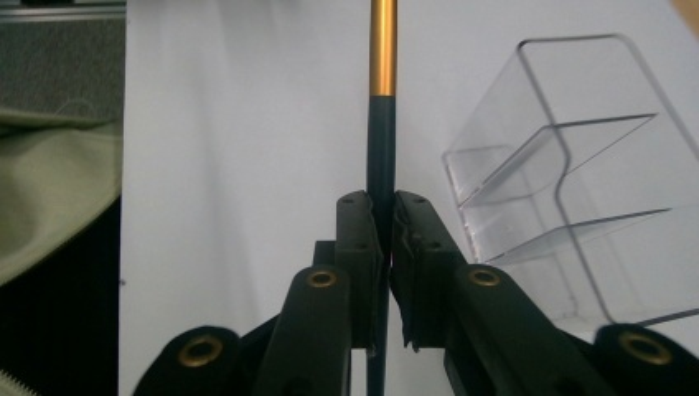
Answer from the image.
**Question:** So how far away from us is point (x=394, y=365) in this picture, in cm?
**Answer:** roughly 20.0 cm

**Question:** Quick one: point (x=183, y=319) nearer the lens than point (x=411, y=235)?
**Answer:** no

**Question:** Report the depth difference of point (x=42, y=311) with respect to point (x=384, y=231). Use cm.
**Answer:** roughly 11.6 cm

